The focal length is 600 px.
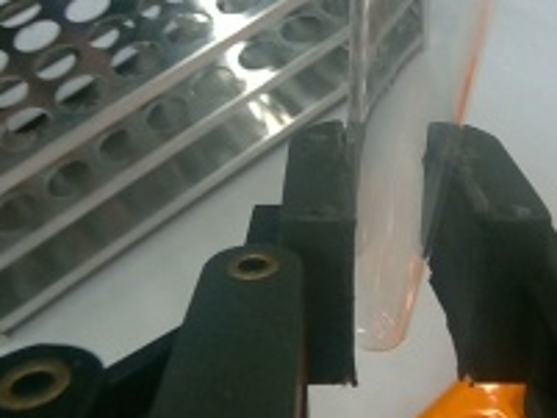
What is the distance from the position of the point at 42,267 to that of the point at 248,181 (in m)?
0.091

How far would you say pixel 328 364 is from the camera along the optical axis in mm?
85

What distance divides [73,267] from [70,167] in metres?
0.041

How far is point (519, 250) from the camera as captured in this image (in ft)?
0.250

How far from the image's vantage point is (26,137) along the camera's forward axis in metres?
0.221

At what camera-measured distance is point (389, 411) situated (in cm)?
20.6

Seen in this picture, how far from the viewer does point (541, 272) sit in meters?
0.075

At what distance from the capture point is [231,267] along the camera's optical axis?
7.6 centimetres

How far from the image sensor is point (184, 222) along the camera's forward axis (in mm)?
273

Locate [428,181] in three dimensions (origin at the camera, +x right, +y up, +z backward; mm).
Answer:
(21, 4, -83)

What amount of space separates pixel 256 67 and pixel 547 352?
7.92 inches

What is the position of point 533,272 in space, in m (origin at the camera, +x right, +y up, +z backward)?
(0.034, -0.008, -0.077)

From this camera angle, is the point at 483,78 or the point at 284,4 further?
the point at 483,78

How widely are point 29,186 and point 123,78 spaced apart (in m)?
0.061

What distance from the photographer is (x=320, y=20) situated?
260 millimetres

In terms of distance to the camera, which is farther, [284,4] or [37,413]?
[284,4]

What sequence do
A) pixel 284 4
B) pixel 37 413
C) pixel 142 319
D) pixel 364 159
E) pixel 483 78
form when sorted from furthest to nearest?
pixel 483 78 > pixel 142 319 > pixel 284 4 > pixel 364 159 > pixel 37 413
